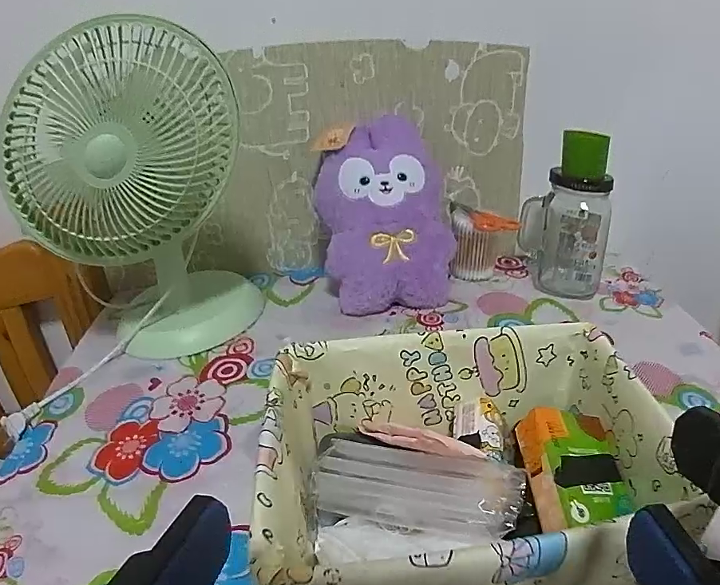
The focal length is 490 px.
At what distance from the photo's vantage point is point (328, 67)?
0.530 meters

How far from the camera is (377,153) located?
517 millimetres

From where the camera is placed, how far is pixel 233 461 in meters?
0.328

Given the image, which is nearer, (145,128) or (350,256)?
(145,128)

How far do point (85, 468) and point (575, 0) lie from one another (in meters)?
0.714

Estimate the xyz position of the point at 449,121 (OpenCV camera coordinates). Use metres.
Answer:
(0.103, -0.210, 0.566)

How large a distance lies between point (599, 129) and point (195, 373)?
1.853ft

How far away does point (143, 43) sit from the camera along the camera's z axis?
1.041 feet

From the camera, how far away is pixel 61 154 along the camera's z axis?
12.81 inches

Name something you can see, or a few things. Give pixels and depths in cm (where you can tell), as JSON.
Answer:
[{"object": "fuzzy purple plush", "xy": [390, 227], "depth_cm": 48.9}, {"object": "ribbed green fan", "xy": [121, 156], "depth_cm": 33.5}, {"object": "fabric bin", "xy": [460, 571], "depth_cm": 14.2}, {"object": "glass jar", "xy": [572, 239]}]

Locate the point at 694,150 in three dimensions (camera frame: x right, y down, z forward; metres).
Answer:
(0.480, -0.231, 0.584)

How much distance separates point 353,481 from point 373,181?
346 mm

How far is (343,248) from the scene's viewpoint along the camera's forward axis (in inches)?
19.61

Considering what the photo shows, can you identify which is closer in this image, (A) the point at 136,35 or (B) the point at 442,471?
(B) the point at 442,471

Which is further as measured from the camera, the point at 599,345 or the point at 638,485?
the point at 599,345

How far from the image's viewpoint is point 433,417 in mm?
287

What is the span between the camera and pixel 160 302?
470mm

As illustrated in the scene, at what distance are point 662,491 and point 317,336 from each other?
13.62 inches
